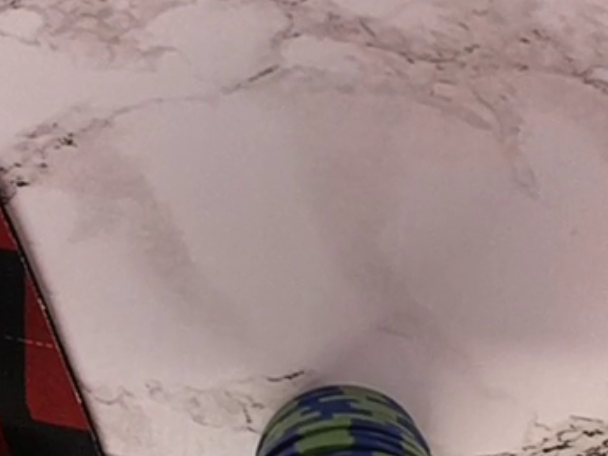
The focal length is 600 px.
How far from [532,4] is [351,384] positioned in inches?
3.90

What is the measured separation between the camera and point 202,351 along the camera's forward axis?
5.23 inches

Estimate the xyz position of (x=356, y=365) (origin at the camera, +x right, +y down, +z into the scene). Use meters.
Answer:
(0.012, 0.031, 0.133)

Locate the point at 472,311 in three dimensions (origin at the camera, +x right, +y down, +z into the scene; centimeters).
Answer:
(3.9, 1.9, 13.2)

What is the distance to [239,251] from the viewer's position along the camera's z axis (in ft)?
0.430

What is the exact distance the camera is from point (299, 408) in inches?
4.85

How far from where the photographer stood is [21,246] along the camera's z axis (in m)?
0.130

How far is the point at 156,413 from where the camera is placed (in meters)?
0.134

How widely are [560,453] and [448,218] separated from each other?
0.069 meters

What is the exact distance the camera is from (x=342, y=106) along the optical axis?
129 mm

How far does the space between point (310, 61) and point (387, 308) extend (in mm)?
58

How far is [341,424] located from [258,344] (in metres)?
0.030

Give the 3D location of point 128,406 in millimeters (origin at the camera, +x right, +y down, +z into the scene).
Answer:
(-42, 42, 134)

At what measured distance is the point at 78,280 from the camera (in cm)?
13.1

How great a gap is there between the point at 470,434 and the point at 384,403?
2.6cm

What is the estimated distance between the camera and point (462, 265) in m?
0.132

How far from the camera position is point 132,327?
0.132m

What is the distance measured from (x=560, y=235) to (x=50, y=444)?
13.3 cm
